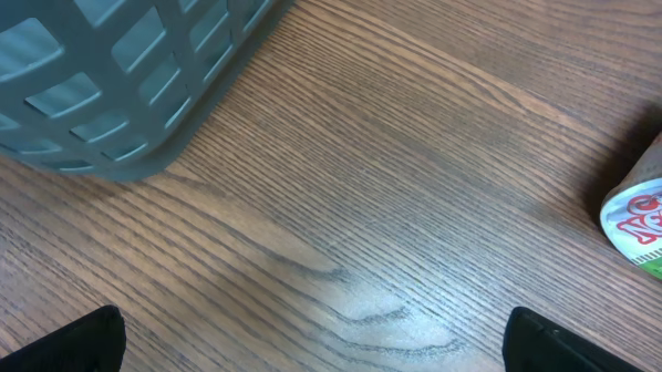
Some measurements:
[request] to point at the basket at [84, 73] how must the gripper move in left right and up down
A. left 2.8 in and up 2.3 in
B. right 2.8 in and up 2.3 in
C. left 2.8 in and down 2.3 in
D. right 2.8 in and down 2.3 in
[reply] A
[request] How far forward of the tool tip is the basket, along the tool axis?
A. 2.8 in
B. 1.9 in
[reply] B
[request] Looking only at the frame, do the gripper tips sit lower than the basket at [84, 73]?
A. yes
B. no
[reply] A
